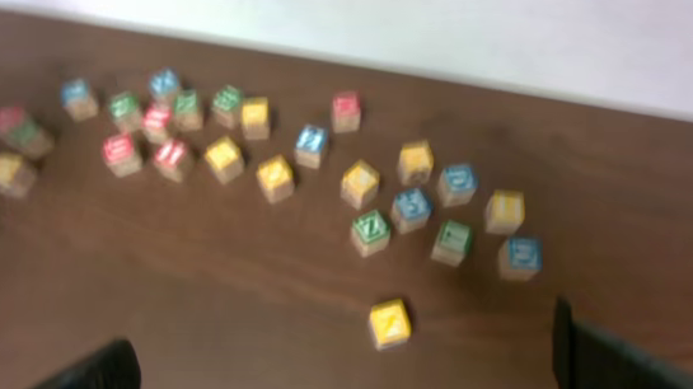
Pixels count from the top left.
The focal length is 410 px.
the red-faced cube at (x=171, y=160) width (real) (cm) = 4.1
the block at (x=388, y=320) est. width (cm) = 3.8
